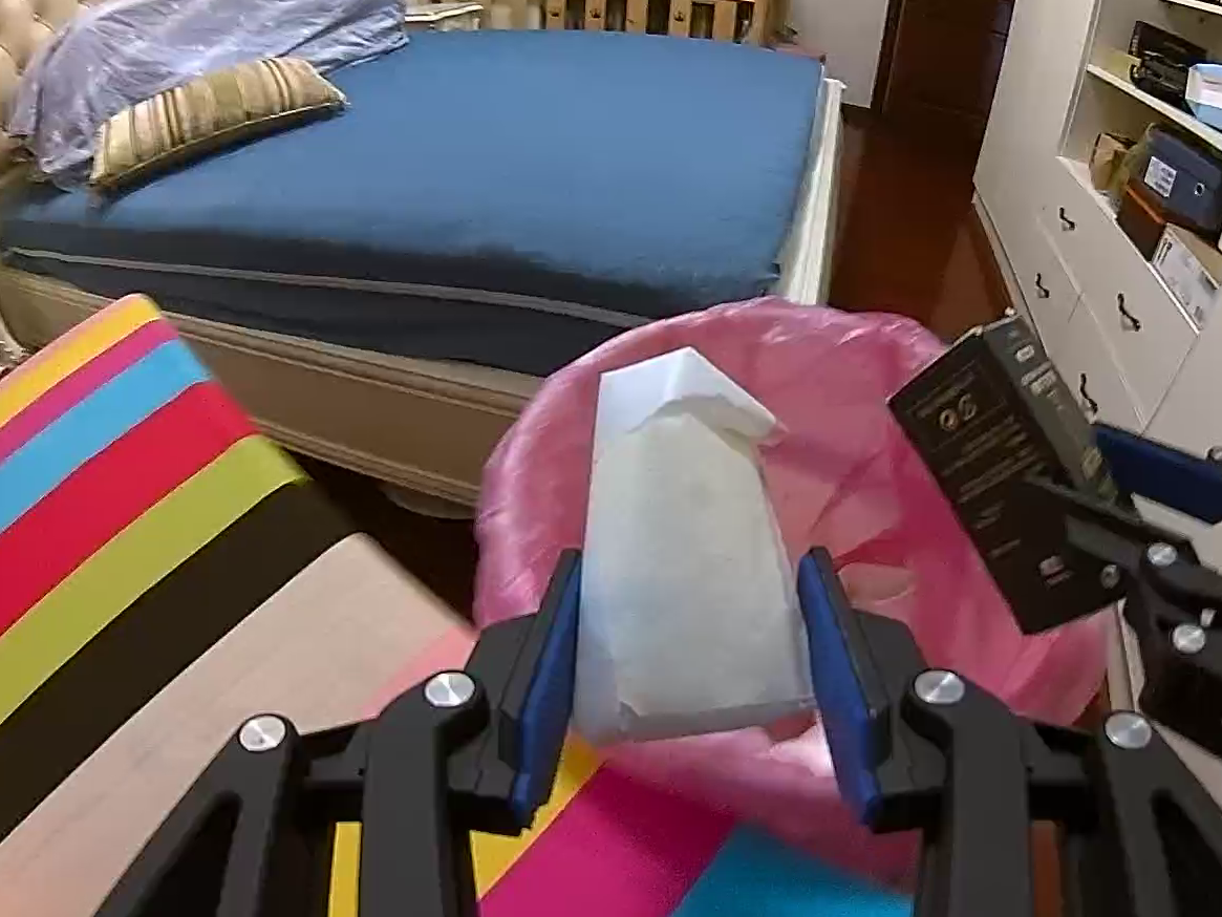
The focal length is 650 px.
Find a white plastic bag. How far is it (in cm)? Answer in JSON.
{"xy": [689, 639], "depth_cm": 10.1}
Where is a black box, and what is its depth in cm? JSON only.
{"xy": [987, 417], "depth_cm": 15.8}
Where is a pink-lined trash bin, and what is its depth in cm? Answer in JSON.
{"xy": [853, 493], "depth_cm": 35.9}
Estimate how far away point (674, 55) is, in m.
1.559
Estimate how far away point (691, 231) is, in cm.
72.4
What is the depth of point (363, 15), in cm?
152.0
